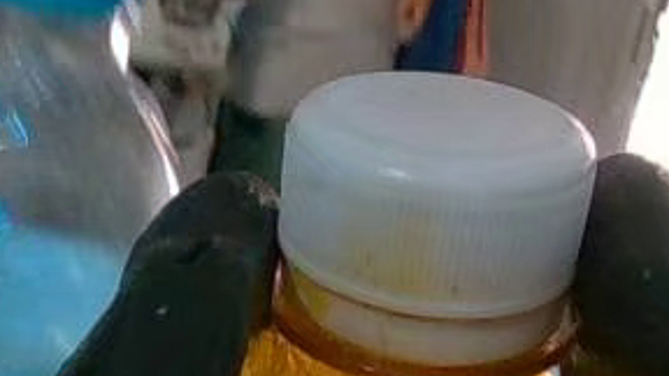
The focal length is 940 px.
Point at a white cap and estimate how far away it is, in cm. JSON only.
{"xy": [433, 186], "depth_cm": 7.4}
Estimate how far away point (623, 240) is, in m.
0.08
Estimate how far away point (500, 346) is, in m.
0.08
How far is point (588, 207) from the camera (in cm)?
8.2
